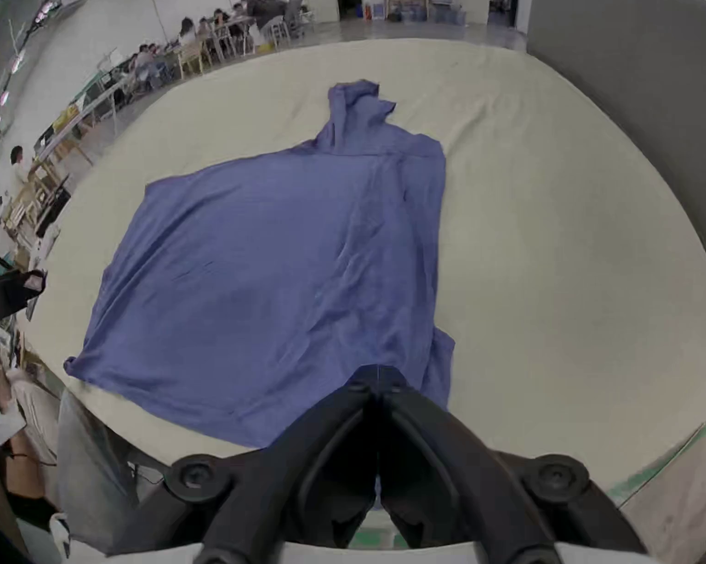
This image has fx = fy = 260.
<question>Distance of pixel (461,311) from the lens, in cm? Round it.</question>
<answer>24 cm</answer>
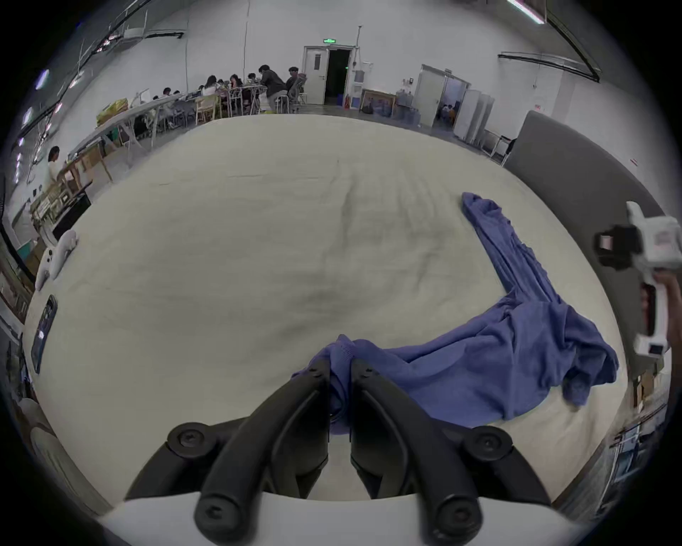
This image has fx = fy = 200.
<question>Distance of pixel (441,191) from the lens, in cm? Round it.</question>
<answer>40 cm</answer>
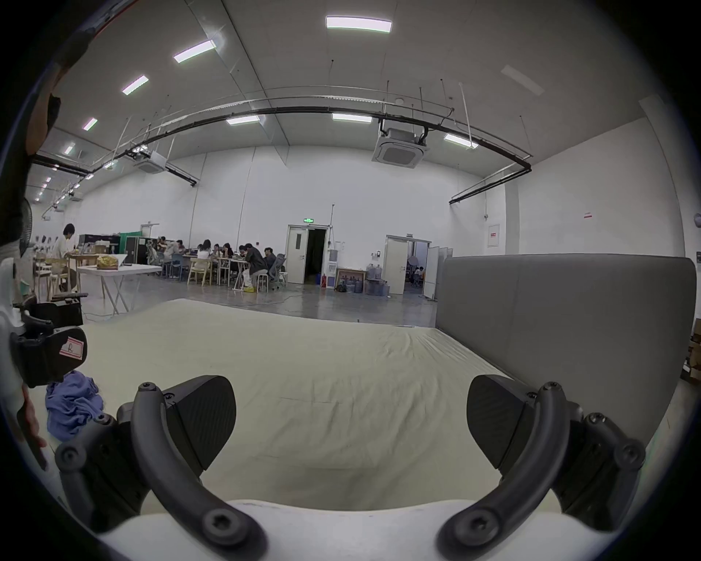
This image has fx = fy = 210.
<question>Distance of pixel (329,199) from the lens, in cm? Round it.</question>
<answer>713 cm</answer>
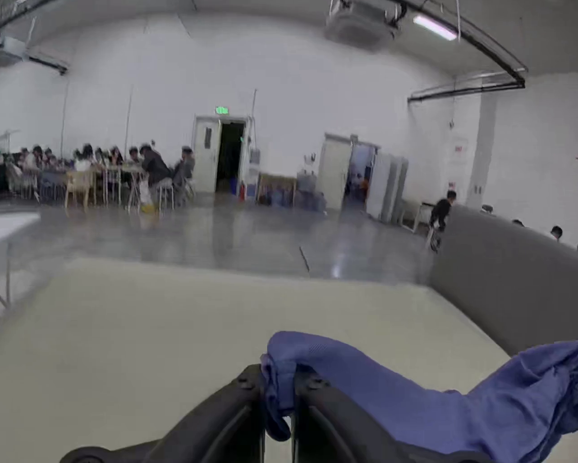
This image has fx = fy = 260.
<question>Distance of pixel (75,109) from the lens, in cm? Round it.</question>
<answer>530 cm</answer>
